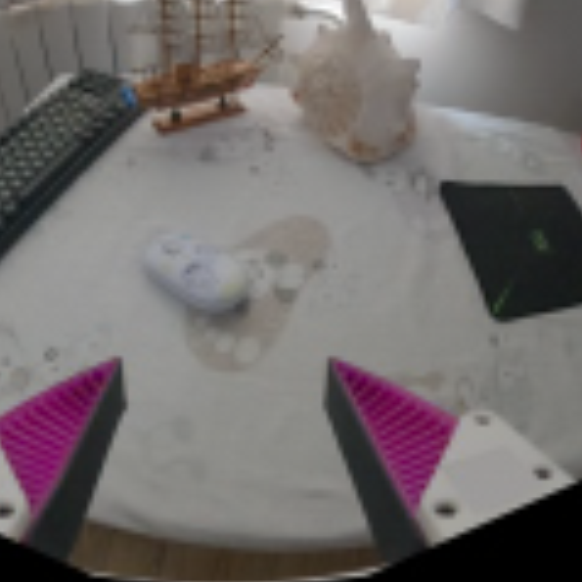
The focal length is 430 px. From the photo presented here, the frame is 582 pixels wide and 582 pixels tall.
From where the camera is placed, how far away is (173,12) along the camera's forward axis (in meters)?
0.39

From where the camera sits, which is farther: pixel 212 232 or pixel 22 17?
pixel 22 17

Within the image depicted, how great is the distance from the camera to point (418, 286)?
16.31 inches

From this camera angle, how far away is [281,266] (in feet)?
1.35

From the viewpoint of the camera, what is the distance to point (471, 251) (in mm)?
449

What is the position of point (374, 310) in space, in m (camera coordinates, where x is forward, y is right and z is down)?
(0.393, 0.077, 0.020)

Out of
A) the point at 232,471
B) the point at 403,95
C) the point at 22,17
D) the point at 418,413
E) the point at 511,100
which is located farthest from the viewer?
the point at 511,100

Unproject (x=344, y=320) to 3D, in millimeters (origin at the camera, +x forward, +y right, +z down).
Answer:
(383, 49, 27)

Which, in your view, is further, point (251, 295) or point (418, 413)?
point (251, 295)

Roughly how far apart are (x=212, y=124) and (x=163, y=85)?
3.73 inches

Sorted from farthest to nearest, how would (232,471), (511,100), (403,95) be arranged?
(511,100) → (403,95) → (232,471)

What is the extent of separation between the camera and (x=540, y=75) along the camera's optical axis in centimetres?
77.1

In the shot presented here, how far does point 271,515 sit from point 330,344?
0.15 m

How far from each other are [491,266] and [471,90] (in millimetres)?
594

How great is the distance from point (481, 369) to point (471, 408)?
0.04 m

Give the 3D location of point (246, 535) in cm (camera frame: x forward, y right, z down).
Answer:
(26.7, -2.3, 17.7)

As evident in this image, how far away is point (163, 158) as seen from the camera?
19.10 inches

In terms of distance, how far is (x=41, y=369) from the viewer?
1.012 ft

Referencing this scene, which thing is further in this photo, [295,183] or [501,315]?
[295,183]

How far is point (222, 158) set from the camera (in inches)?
19.58

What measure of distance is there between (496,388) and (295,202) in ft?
0.95

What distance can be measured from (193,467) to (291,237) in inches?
9.65

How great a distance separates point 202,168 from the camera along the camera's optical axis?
48.3 centimetres
